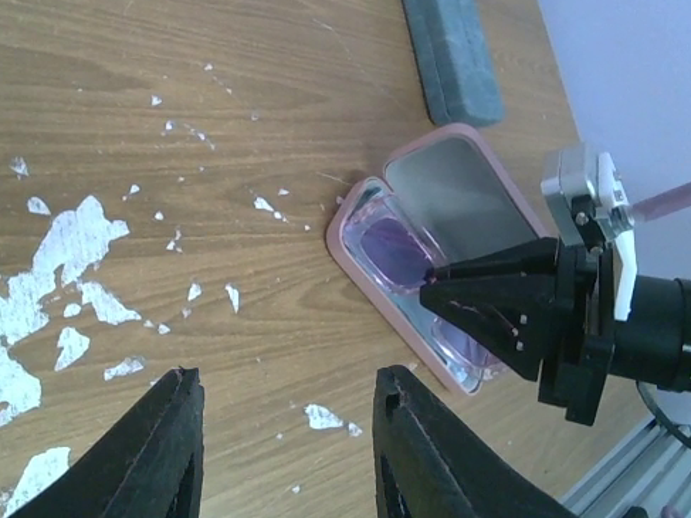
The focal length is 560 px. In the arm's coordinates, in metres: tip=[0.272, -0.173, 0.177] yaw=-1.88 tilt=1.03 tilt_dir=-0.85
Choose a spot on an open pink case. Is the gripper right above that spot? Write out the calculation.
Open pink case: pixel (464, 196)
Spot straight below the gripper: (9, 414)
Offset right in the image: about 0.242 m
Offset up in the image: about 0.133 m
Image right, in the arm's axes = (cos(yaw), sin(yaw)) = (cos(-1.88), sin(-1.88)) = (-0.304, -0.953)
Image up, in the arm's axes = (-sin(yaw), cos(yaw)) = (0.953, -0.304)
Move = offset right * image right + offset up * image up = 0.242 * (-0.304, -0.953) + 0.133 * (0.953, -0.304) = (0.053, -0.271) m
New position = tip + move = (0.272, -0.173) + (0.053, -0.271) = (0.325, -0.444) m
Distance to move = sqrt(0.053^2 + (-0.271)^2) = 0.276 m
Lined up (within 0.02 m)? 0.276 >= 0.02, so no
